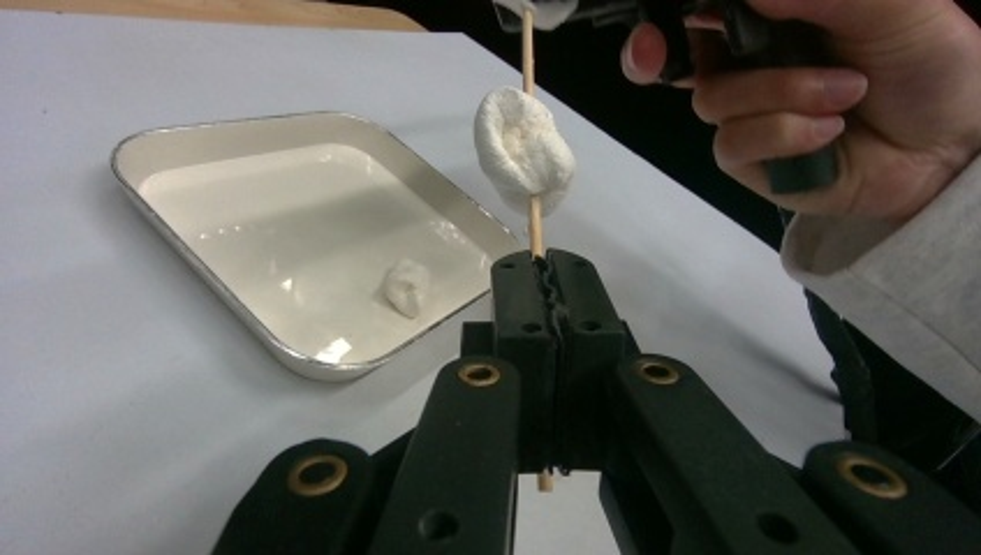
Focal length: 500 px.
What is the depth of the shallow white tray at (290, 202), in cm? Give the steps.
True span ≈ 14.5 cm
Edge pixels: (221, 123), (427, 329)
Span in the image = √((427 − 221)² + (329 − 123)²) = 291 px
Depth = focal length × true span ÷ span in the image = 500 × 14.5 ÷ 291 = 24.9 cm
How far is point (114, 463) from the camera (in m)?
0.14
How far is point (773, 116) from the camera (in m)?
0.18
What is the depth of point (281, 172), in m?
0.27
